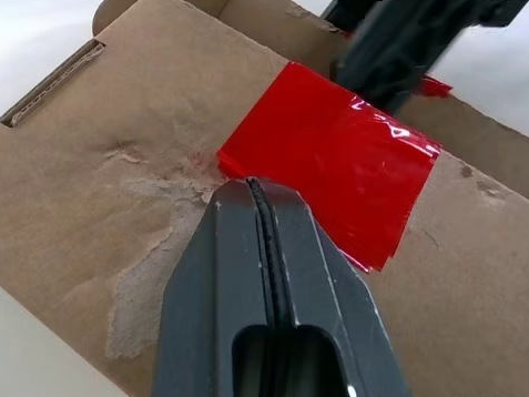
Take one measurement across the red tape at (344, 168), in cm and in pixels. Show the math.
Actual size ≈ 4.7 cm
Edge pixels: (253, 106), (410, 213)
Size in the image = sqrt((410 - 253)^2 + (213 - 106)^2) = 190 px
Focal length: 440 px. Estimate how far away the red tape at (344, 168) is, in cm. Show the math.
Depth = focal length * actual size / size in the image = 440 * 4.7 / 190 = 10.9 cm
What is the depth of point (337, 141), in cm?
10.9
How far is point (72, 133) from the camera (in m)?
0.11
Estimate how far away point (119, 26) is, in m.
0.13
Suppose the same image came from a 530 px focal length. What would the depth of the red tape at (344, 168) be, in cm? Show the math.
Depth = focal length * actual size / size in the image = 530 * 4.7 / 190 = 13.1 cm
